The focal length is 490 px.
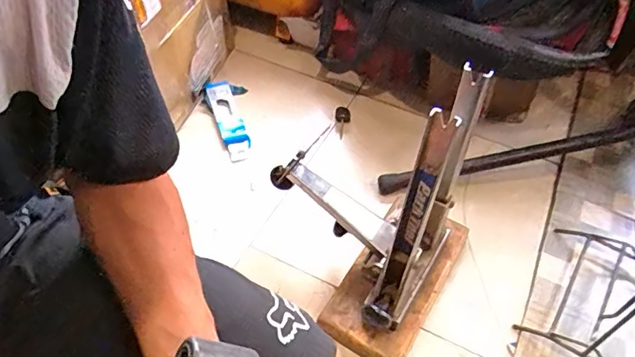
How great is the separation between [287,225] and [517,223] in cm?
55.0

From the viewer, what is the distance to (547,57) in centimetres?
114.2

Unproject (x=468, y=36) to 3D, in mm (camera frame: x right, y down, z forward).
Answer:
(362, -342, 1168)

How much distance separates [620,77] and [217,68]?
1.164 meters

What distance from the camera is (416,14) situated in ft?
4.010

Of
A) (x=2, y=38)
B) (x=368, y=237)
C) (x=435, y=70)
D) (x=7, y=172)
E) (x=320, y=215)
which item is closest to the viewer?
(x=2, y=38)

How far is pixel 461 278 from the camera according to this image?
3.490 ft

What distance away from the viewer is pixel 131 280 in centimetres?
39.4

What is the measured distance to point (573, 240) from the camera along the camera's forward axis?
1.114m

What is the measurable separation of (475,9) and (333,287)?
2.403 ft

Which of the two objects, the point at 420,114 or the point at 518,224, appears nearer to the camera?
the point at 518,224

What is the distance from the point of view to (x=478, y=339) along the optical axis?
0.979 metres

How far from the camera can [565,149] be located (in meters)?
1.149

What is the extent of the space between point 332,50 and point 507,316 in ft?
2.853

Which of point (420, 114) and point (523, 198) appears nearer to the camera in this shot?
point (523, 198)

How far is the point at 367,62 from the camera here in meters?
1.428

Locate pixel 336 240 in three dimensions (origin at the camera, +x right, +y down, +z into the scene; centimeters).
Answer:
(4.2, 13.9, 109.0)

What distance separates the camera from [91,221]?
396 mm

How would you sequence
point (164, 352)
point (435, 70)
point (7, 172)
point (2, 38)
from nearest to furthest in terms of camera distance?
point (2, 38)
point (7, 172)
point (164, 352)
point (435, 70)

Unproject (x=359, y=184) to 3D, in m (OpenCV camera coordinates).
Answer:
(0.108, 0.015, 1.247)

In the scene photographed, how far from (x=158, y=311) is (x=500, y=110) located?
46.69 inches

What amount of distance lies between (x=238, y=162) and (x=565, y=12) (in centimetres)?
94.7

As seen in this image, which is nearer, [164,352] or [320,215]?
[164,352]
